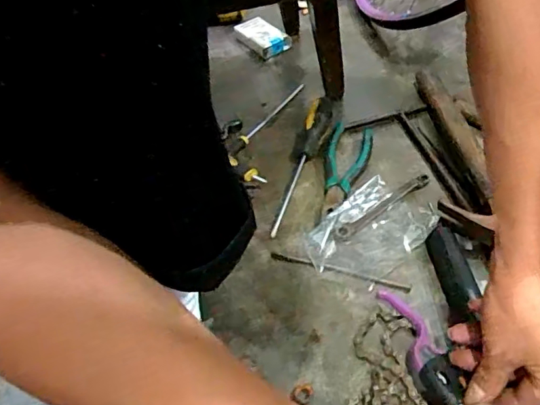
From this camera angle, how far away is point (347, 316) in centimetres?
50.0

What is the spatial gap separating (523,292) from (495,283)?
2.2 cm

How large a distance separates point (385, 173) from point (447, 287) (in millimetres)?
173

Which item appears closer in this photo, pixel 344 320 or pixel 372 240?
pixel 344 320

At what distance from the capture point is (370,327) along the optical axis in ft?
1.60

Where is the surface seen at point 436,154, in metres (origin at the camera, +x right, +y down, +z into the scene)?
(0.223, -0.064, 0.626)

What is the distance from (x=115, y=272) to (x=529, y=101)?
0.26 metres

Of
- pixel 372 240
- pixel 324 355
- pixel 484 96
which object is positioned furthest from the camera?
pixel 372 240

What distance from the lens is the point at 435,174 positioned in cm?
60.0

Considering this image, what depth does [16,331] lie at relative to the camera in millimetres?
261

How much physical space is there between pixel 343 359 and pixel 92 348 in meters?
0.27

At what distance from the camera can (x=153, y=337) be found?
0.919ft

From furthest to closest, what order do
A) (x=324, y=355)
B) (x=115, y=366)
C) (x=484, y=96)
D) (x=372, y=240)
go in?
(x=372, y=240)
(x=324, y=355)
(x=484, y=96)
(x=115, y=366)

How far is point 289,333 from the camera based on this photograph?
0.50 meters

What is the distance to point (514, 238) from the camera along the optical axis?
0.32 meters

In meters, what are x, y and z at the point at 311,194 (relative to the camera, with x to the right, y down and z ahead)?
(0.056, -0.011, 0.606)

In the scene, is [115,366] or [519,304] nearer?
[115,366]

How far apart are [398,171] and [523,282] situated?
0.30 m

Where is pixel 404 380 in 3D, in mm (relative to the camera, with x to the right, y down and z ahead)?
(124, 159, 445)

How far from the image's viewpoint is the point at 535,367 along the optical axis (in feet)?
1.10

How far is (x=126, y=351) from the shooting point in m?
0.27

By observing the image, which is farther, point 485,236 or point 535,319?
point 485,236

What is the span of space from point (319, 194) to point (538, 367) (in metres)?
0.33
